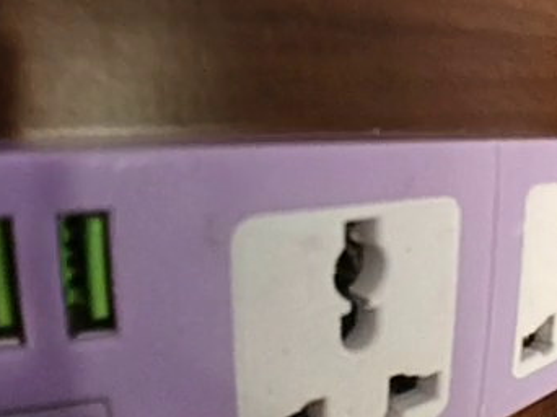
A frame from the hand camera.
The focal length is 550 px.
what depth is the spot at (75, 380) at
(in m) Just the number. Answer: 0.050
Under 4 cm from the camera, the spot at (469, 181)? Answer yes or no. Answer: No
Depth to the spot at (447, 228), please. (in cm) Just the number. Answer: 7.1
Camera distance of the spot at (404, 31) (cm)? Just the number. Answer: 10.2
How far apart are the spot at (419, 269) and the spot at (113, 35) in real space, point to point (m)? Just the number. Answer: 0.055
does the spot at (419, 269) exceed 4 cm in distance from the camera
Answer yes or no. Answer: Yes
